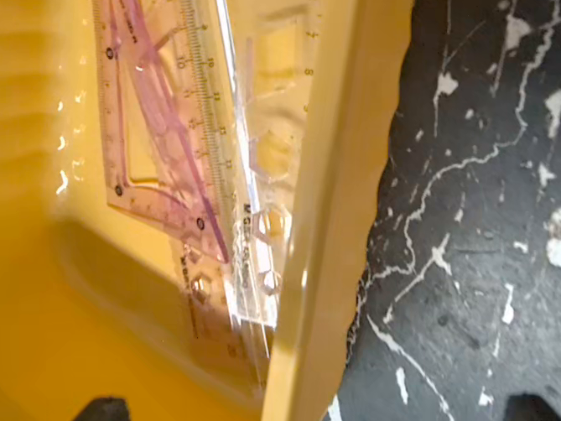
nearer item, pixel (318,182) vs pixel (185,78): pixel (318,182)
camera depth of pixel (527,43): 13.1 cm
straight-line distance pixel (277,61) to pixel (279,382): 8.8 cm
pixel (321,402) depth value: 16.5 cm
